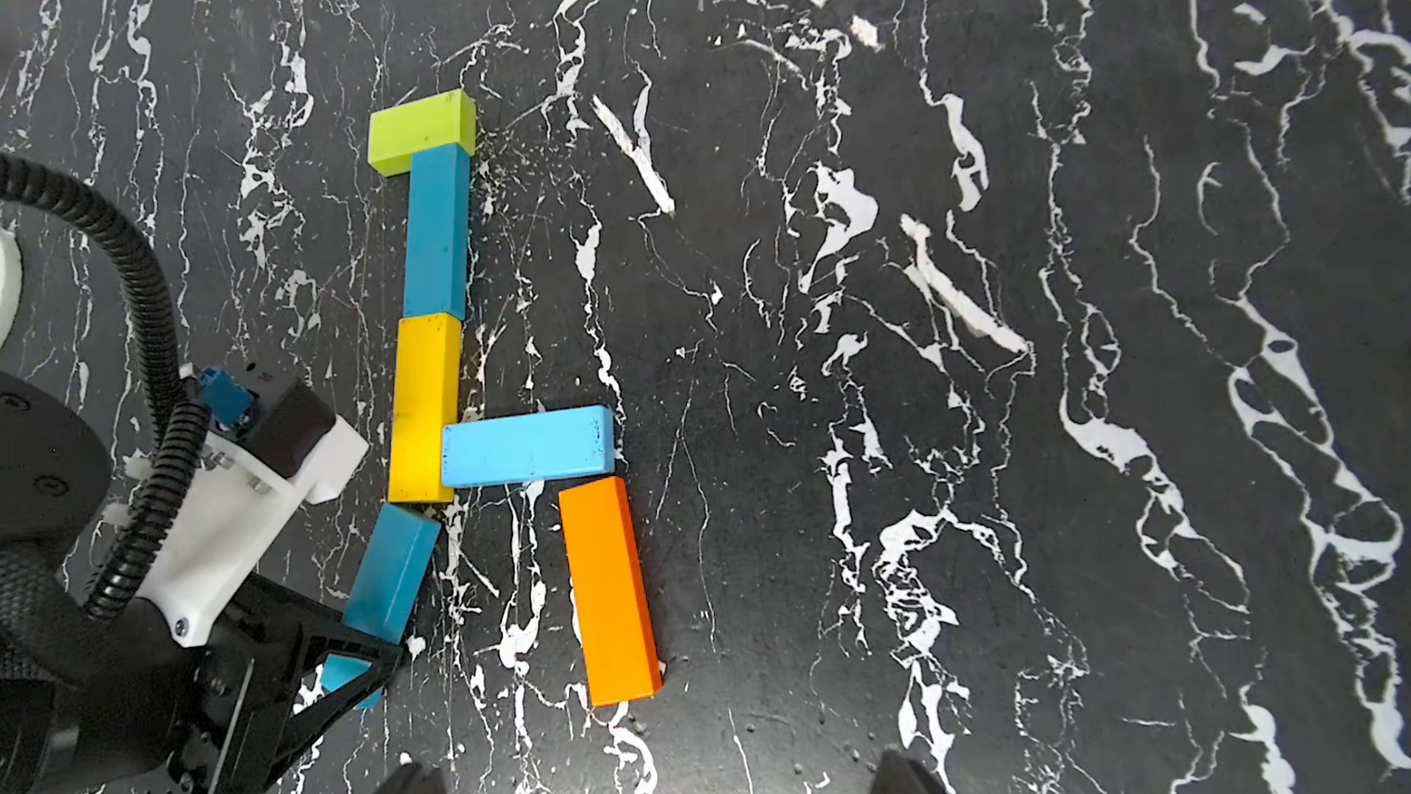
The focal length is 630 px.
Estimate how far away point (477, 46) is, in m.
0.360
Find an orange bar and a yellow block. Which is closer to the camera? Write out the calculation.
Orange bar: at (597, 511), depth ≈ 28.0 cm
Yellow block: at (429, 337), depth ≈ 32.3 cm
Compare the depths: 28.0 < 32.3
Closer to the camera: orange bar
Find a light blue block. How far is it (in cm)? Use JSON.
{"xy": [541, 445], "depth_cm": 29.4}
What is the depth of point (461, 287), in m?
0.330
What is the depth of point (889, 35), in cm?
28.3
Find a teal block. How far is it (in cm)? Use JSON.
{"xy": [404, 535], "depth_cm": 30.8}
